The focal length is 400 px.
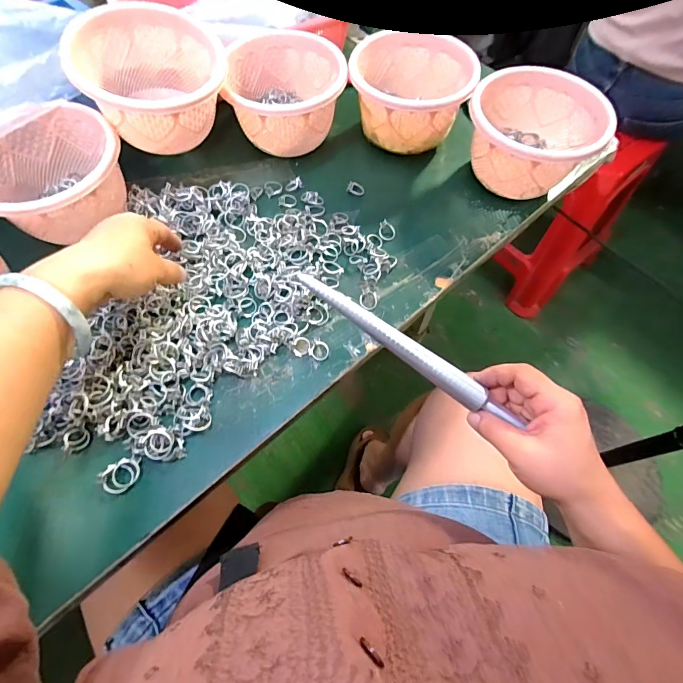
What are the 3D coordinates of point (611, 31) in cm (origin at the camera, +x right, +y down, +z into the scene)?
(55.0, -63.1, 81.4)

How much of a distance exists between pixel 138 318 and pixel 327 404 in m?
0.76

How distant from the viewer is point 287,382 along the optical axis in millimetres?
379

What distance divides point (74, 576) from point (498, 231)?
51.9cm

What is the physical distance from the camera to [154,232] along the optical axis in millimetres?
346

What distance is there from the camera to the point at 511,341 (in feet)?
4.00

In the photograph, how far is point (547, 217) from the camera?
3.358ft

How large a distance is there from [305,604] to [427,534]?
0.501 feet

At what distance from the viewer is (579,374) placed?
4.025 feet

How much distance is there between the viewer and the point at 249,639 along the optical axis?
0.17m

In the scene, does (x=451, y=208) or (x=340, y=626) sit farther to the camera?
(x=451, y=208)

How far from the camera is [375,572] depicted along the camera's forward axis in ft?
0.69

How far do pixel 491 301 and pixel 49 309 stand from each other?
1224 millimetres

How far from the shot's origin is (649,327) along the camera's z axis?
1.16m

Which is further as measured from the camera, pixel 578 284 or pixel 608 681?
pixel 578 284

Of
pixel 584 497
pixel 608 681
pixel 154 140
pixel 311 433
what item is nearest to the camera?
pixel 608 681

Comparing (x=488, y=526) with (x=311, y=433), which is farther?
(x=311, y=433)

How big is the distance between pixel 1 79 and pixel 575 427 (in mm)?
611

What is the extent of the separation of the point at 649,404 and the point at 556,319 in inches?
14.07

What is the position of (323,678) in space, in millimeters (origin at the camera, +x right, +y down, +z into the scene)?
(-6, 118, 140)

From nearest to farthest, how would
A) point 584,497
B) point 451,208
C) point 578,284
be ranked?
point 584,497 → point 451,208 → point 578,284

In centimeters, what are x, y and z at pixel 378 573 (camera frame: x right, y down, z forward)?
(1.9, 12.2, 21.0)

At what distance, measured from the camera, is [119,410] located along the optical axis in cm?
34.9
